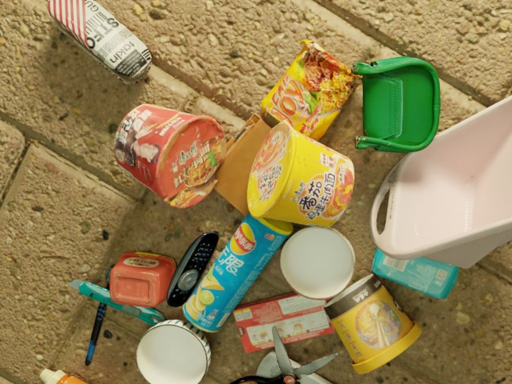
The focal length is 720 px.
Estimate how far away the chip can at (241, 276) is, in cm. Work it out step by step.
Opposite edges: (272, 220), (194, 326)
Actual size across the view: about 20.0 cm
Size in pixels = sqrt((272 - 194)^2 + (326 - 220)^2) = 132 px
Distance = focal length * actual size / size in pixels = 720 * 20.0 / 132 = 109.1 cm
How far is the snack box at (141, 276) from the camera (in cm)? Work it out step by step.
Opposite edges: (109, 273), (174, 272)
Actual size across the view: about 10.1 cm
Size in pixels = sqrt((174 - 109)^2 + (273 - 272)^2) = 65 px
Distance = focal length * actual size / size in pixels = 720 * 10.1 / 65 = 111.9 cm
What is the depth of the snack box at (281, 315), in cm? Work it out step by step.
Opposite edges: (238, 331), (324, 310)
Actual size across the view: about 14.1 cm
Size in pixels = sqrt((324 - 238)^2 + (331 - 310)^2) = 89 px
Distance = focal length * actual size / size in pixels = 720 * 14.1 / 89 = 114.1 cm
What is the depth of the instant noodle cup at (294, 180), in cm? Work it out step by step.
Opposite edges: (248, 175), (354, 175)
Actual size across the view: about 14.9 cm
Size in pixels = 354 - 248 = 106 px
Distance = focal length * actual size / size in pixels = 720 * 14.9 / 106 = 101.2 cm
